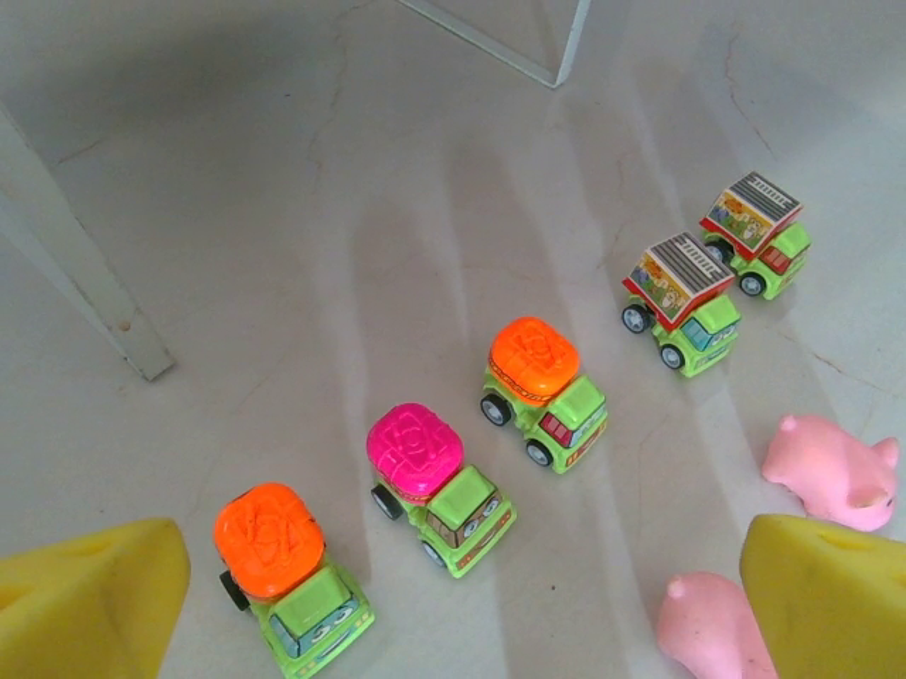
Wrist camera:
Input: If you cropped rows off the bottom of the photo one at a time, which of the white bar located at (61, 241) or the orange-topped car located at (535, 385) would disappear first?
a: the white bar
b: the orange-topped car
Output: b: the orange-topped car
Input: If the next step is backing off from the white bar, which way, right or left in the camera image, should the gripper head?
a: left
b: right
Output: b: right
Input: Suppose a haze effect is added that grows stronger toward the bottom of the picture; which of the orange-topped car or the white bar looks hazier?
a: the orange-topped car
b: the white bar
Output: a: the orange-topped car
Input: If you traced a finger across the picture starting from its right side, would it hit the orange-topped car after the white bar?
a: no
b: yes
Output: a: no
